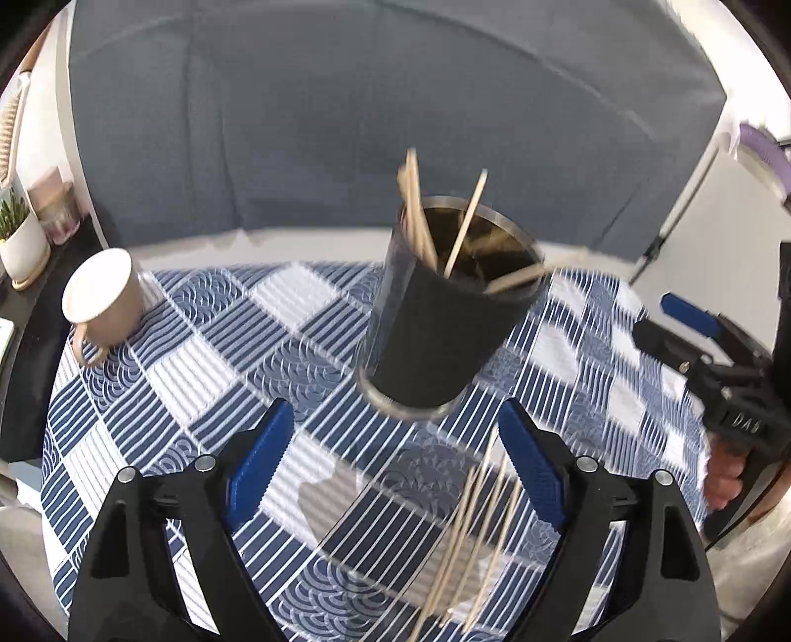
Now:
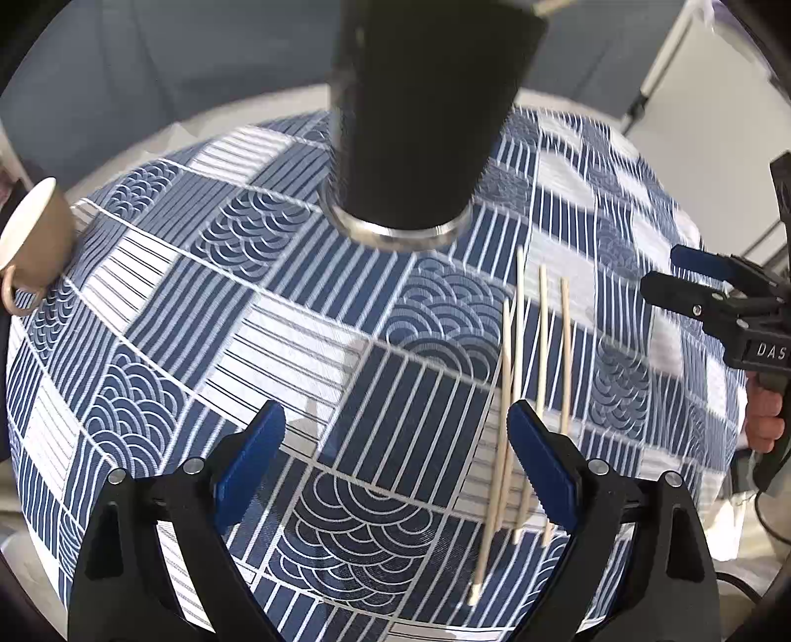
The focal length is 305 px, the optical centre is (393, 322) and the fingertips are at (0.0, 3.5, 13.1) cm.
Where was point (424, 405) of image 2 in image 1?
[397, 530]
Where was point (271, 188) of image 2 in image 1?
[317, 341]
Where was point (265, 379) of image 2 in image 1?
[295, 492]
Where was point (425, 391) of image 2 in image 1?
[399, 521]
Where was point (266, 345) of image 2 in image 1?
[299, 470]
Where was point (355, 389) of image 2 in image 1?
[353, 512]
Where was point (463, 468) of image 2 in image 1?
[414, 573]
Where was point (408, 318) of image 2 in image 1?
[398, 472]
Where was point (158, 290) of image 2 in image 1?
[218, 403]
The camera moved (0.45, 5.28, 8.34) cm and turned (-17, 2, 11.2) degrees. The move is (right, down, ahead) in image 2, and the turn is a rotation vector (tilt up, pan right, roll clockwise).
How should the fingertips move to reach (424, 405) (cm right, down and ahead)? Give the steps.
In image 1: (397, 530)
Lens distortion: too large to triangulate
Depth ~ 15.9 cm
Right of the camera ~ 1.7 cm
Down from the camera ~ 4.5 cm
Offset = (right, down, depth) - fingertips = (1.7, 4.5, 15.9) - (0.0, 3.5, 13.1) = (1.7, 1.0, 2.8) cm
Between the fingers? no
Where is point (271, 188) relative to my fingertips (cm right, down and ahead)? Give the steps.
In image 1: (317, 341)
Lens distortion: too large to triangulate
Depth ~ 20.6 cm
Right of the camera ~ -9.5 cm
Down from the camera ~ -10.4 cm
Offset = (right, down, depth) - fingertips = (-9.5, -10.4, 20.6) - (0.0, 3.5, 13.1) = (-9.5, -13.9, 7.5) cm
Between the fingers? no
